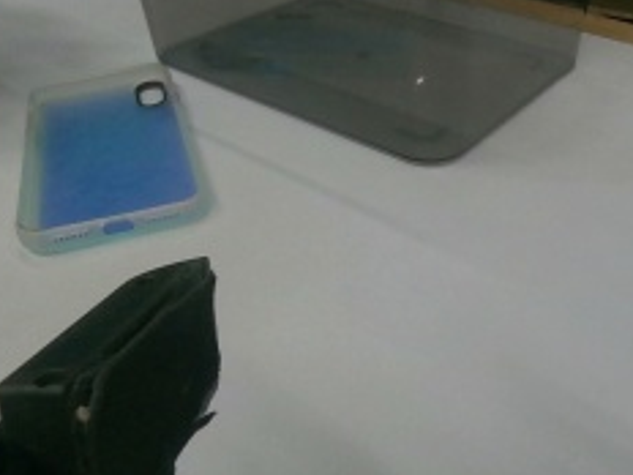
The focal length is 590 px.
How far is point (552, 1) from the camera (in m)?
0.307
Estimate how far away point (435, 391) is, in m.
0.188
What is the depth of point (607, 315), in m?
0.212
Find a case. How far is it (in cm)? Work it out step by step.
Pixel: (107, 156)
Edge pixels: (24, 176), (191, 138)
Size in the image = sqrt((191 - 24)^2 + (176 - 138)^2) = 171 px
True size: about 7.8 cm
Depth = focal length * true size / size in the image = 590 * 7.8 / 171 = 26.9 cm
